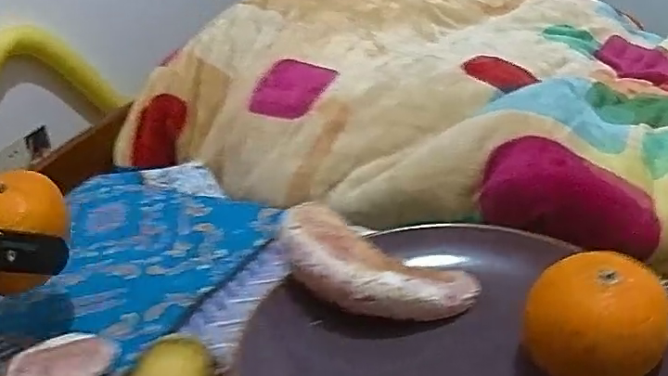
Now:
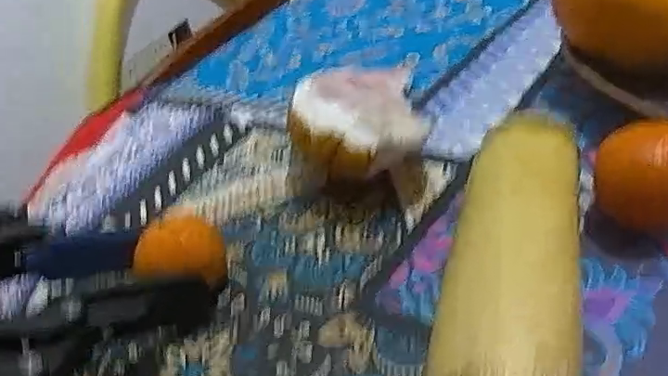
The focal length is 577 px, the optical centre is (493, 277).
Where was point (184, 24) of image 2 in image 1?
[42, 130]
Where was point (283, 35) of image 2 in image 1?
hidden
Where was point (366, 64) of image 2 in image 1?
[91, 317]
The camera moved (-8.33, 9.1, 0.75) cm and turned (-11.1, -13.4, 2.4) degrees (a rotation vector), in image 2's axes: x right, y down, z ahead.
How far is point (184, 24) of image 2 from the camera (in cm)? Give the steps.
Same point in image 1: (42, 130)
Lens distortion: too large to triangulate
Depth by eye ≈ 114.8 cm
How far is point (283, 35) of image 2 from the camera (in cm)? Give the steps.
Same point in image 1: hidden, so can't triangulate
Depth by eye ≈ 34.3 cm
